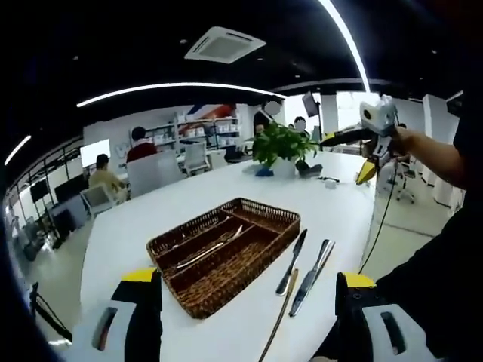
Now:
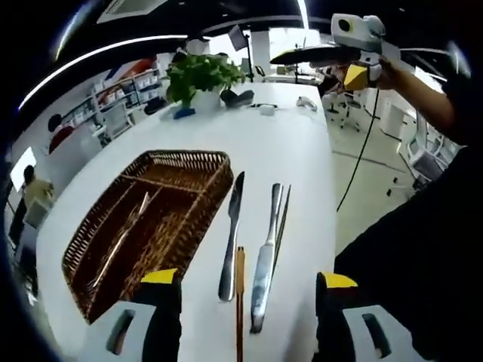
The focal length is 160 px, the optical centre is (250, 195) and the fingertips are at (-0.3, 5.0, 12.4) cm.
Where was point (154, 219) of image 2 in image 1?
[244, 242]
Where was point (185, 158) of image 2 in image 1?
[269, 211]
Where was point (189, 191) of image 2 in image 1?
[273, 231]
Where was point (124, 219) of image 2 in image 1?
[217, 236]
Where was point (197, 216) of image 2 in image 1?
[274, 247]
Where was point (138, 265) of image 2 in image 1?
[224, 265]
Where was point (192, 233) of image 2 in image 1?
[269, 256]
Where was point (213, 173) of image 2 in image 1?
[288, 224]
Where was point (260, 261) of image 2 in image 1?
[306, 278]
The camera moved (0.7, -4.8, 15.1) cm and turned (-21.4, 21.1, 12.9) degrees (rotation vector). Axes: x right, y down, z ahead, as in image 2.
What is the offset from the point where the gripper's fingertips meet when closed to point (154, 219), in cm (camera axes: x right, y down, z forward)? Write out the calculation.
In image 1: (244, 242)
Lens distortion: too large to triangulate
Estimated depth ≈ 22.0 cm
Right of the camera ≈ -15.4 cm
Down from the camera ≈ 3.7 cm
Offset = (right, down, depth) - fingertips = (-15.4, 3.7, 22.0) - (-0.3, 5.0, 12.4) = (-15.1, -1.3, 9.6) cm
Is that point where the fingertips would close? no
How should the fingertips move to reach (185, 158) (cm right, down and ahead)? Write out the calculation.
In image 1: (269, 211)
Lens distortion: too large to triangulate
Estimated depth ≈ 30.9 cm
Right of the camera ≈ -13.7 cm
Down from the camera ≈ -7.7 cm
Offset = (right, down, depth) - fingertips = (-13.7, -7.7, 30.9) - (-0.3, 5.0, 12.4) = (-13.4, -12.7, 18.5) cm
Is that point where the fingertips would close? no
